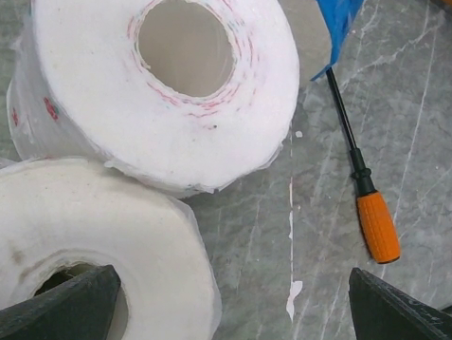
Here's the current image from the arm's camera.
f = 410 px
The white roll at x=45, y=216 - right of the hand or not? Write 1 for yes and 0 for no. 0
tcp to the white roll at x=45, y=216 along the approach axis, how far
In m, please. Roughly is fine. approximately 0.01 meters
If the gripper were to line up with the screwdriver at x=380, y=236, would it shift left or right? right
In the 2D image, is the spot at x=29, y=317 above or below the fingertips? below
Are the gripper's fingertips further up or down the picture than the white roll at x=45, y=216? down
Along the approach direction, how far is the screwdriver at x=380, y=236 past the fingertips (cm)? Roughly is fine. approximately 14 centimeters
